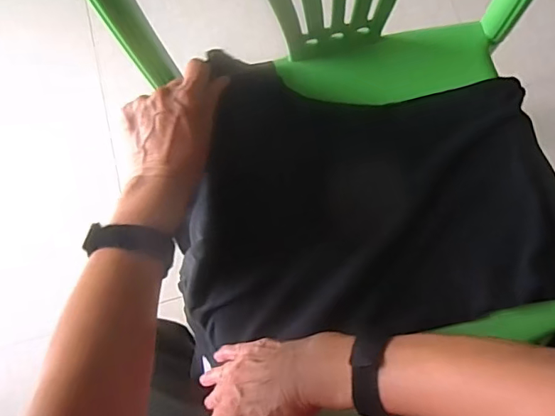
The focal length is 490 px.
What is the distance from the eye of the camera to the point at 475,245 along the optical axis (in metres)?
0.51

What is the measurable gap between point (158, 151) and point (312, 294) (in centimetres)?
21.7

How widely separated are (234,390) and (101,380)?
13.3cm

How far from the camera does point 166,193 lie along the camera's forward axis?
0.42 meters

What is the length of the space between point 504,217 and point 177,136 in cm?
34.0

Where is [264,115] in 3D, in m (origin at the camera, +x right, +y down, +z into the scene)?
(-0.014, -0.107, 0.566)

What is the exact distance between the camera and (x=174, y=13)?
3.586ft

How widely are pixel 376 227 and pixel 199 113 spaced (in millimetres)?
231

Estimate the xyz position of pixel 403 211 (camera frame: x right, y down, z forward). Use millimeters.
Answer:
(141, 4, 540)

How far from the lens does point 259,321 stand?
20.12 inches

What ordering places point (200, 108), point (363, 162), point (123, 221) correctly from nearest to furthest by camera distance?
point (123, 221), point (200, 108), point (363, 162)

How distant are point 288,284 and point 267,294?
0.02 meters

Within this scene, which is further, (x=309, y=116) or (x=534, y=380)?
(x=309, y=116)

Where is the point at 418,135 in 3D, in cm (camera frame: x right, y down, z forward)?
(16.4, -8.5, 56.1)

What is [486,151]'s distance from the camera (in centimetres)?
53.0

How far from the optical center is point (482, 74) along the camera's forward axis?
559 millimetres

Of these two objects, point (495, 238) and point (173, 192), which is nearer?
point (173, 192)

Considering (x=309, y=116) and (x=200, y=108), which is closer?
(x=200, y=108)

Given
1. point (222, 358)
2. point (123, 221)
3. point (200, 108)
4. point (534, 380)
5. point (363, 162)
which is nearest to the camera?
point (534, 380)

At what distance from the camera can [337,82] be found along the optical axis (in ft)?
1.89

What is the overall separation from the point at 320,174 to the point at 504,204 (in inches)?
7.98

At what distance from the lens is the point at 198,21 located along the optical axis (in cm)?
108.1

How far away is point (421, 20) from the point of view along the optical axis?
116.1 cm
